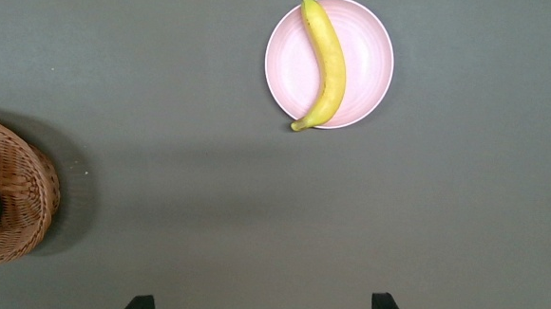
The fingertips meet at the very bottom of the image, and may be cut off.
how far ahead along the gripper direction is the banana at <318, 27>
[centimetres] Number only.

38.9

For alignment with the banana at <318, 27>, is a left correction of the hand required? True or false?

false

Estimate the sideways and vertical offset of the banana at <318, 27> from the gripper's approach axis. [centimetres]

right by 5.8; up by 21.6

